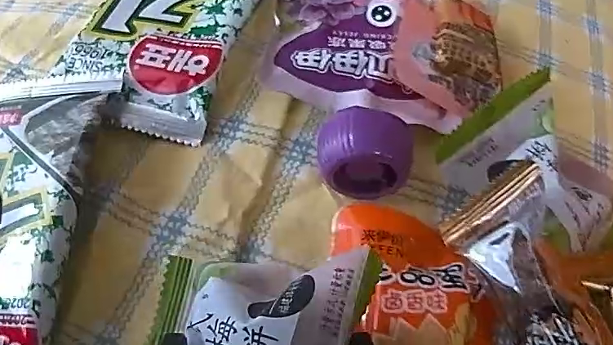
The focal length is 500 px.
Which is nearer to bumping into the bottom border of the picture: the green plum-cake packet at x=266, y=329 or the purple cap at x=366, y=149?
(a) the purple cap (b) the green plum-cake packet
(b)

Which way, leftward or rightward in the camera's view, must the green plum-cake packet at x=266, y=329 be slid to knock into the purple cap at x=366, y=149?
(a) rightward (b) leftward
(a)

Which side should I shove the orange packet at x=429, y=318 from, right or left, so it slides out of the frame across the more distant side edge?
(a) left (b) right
(b)

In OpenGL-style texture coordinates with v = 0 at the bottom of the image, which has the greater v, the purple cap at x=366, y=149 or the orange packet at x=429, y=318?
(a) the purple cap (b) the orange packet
(a)

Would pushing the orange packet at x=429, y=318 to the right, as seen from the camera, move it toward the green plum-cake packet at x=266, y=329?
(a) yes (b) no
(b)

